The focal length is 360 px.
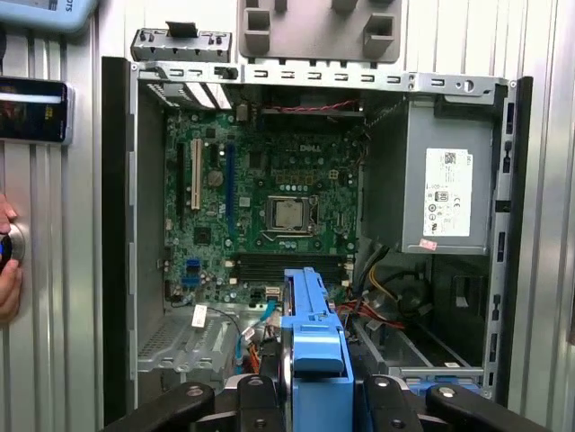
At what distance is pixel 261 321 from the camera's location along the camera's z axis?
413mm

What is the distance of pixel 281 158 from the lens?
0.446 metres

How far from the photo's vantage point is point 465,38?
1.522ft

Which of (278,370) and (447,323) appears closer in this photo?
(278,370)

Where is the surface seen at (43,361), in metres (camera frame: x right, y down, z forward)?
(-0.329, 0.190, 0.474)

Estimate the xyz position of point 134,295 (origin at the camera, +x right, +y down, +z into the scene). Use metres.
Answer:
(-0.130, 0.064, 0.300)

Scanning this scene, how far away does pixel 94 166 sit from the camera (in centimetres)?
45.8

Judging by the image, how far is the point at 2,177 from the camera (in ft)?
1.494

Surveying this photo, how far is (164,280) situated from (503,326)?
0.376 m

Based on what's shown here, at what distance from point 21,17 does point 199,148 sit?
0.254m

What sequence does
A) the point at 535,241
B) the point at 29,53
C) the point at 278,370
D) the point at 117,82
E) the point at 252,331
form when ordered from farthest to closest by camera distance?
the point at 535,241, the point at 29,53, the point at 252,331, the point at 117,82, the point at 278,370

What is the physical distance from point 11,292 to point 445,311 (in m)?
0.539

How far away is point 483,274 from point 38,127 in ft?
1.749

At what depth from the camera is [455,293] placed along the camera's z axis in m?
0.324

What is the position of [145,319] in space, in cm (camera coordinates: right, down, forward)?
(-15.6, 10.9, 38.7)

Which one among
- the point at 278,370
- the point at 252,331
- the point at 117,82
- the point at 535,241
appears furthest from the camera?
the point at 535,241

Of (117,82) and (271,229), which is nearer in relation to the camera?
(117,82)

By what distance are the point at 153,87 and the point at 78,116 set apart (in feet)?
0.575

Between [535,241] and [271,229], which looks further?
[535,241]

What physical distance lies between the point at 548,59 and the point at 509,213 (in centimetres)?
30.6

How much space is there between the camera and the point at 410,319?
46.2cm

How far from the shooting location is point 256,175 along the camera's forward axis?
44.6 cm

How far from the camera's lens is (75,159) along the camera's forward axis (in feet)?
1.496
